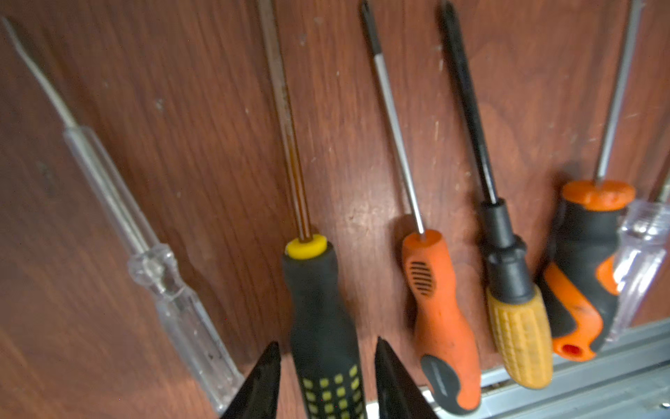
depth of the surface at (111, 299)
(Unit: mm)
~85 mm
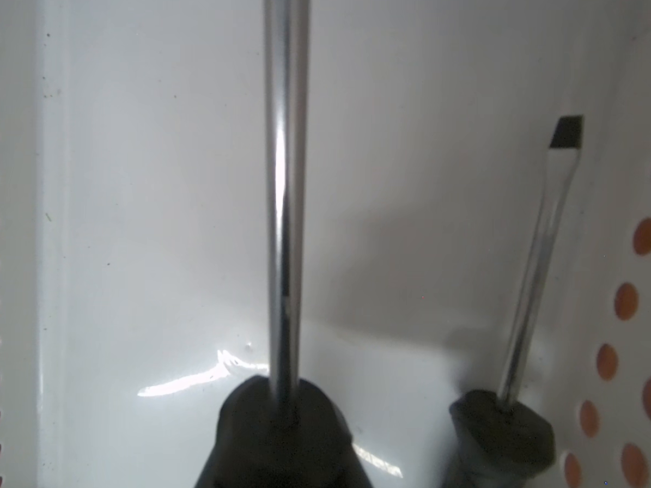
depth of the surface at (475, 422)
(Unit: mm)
~109 mm
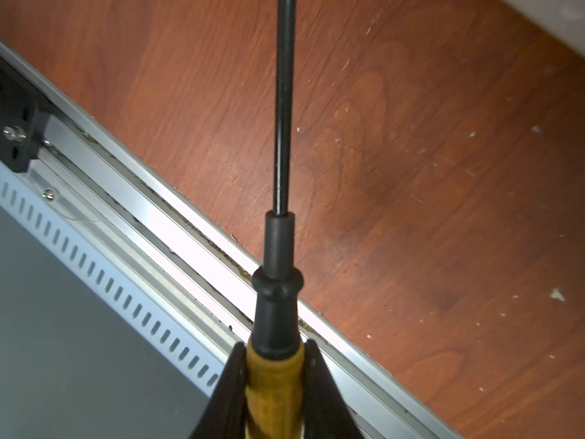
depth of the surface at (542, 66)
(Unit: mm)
~129 mm
